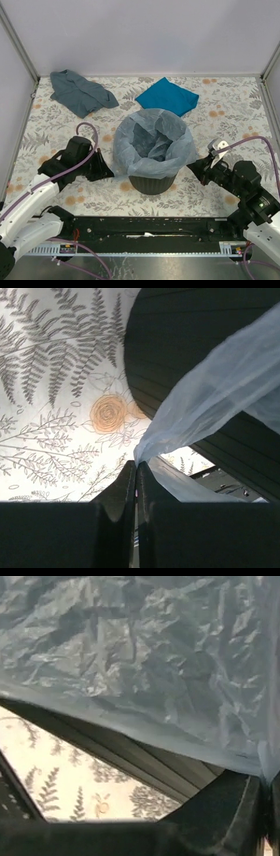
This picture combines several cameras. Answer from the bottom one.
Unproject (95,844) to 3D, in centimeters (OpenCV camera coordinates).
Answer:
(-0.3, 0.9, 3.6)

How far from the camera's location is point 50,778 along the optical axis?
1.314 ft

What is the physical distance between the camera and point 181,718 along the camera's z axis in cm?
11.1

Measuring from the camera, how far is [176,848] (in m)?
0.035

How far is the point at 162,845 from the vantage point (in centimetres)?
3.4

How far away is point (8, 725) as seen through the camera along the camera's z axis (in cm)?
44.2

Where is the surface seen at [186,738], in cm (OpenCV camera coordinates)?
(1.1, 0.5, 11.2)

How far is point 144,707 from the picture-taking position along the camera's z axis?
0.112m

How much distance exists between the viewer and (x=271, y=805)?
85 mm

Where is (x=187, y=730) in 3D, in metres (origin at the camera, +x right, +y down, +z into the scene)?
(0.011, 0.003, 0.111)

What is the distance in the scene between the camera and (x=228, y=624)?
0.331ft

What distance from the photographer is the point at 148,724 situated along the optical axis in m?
0.113
